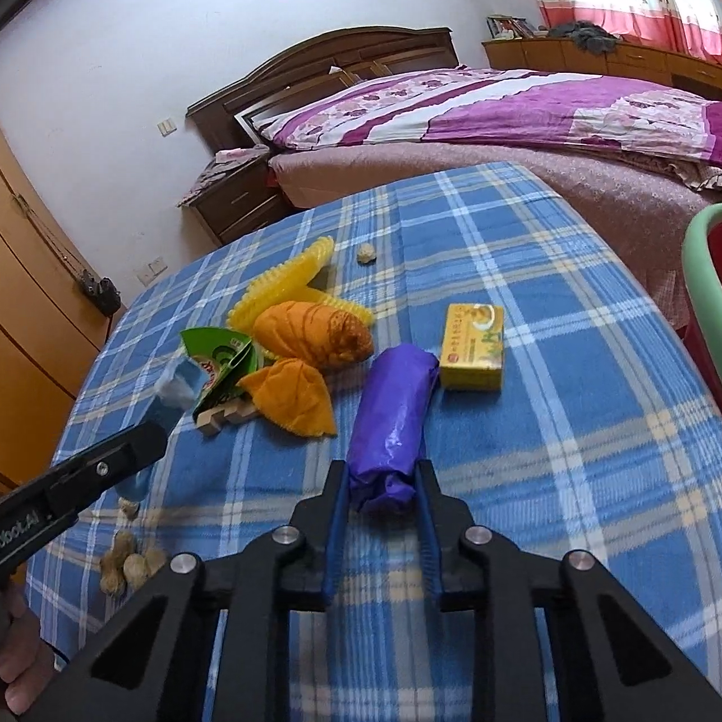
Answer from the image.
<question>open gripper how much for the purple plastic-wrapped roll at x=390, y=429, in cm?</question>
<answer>Around 2.7 cm</answer>
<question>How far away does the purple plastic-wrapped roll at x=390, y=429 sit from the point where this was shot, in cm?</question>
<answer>Around 12.0 cm</answer>
